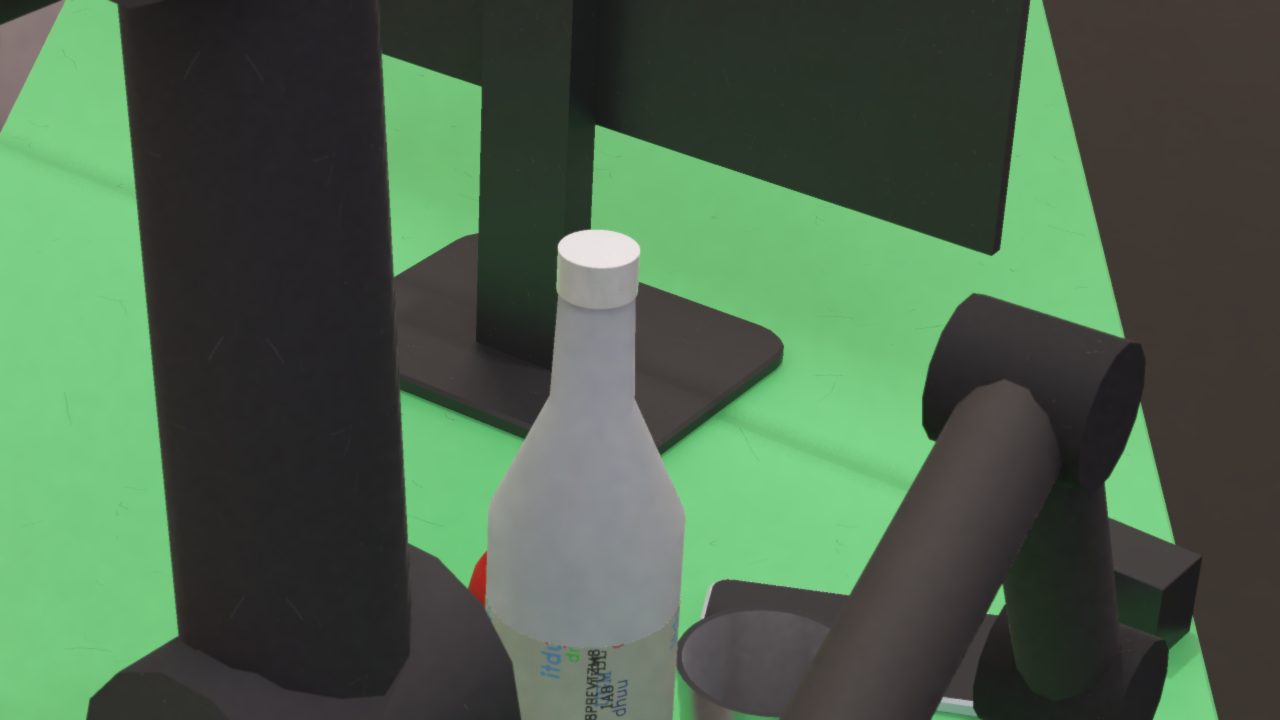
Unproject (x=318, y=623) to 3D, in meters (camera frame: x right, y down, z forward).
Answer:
(-0.102, 0.084, 0.942)

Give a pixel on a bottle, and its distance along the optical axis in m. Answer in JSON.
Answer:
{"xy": [589, 516], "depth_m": 1.103}

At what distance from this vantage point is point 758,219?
177.5cm

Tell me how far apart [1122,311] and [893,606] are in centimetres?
268.5

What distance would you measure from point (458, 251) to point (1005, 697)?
0.642m

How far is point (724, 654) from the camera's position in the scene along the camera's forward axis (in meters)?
1.255

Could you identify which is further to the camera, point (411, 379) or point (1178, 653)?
point (411, 379)

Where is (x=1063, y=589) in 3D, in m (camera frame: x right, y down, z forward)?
(0.153, 0.083, 1.067)

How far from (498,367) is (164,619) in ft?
0.901

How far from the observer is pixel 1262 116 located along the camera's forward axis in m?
4.067

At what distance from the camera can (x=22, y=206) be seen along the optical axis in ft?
5.722

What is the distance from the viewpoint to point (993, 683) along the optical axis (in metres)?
1.139

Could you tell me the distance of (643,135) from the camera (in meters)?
1.520

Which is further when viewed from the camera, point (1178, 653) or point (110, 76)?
point (110, 76)

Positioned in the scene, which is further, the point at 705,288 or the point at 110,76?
the point at 110,76

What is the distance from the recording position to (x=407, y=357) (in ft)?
5.218

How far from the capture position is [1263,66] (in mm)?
4217

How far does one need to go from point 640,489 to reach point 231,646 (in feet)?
0.701
